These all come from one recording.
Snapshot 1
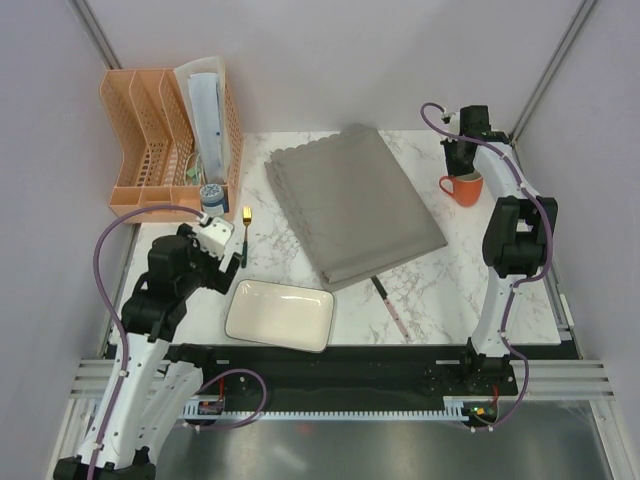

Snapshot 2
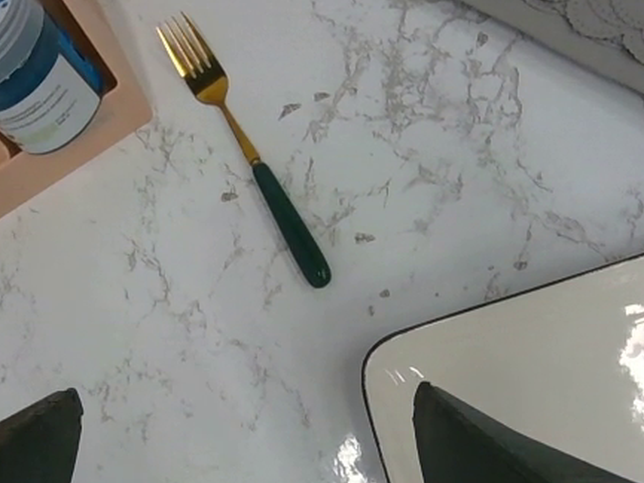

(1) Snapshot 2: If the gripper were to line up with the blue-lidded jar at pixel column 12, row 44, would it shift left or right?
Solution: That's left.
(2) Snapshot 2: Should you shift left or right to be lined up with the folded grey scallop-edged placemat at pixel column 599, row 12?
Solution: It's right for the folded grey scallop-edged placemat at pixel column 599, row 12.
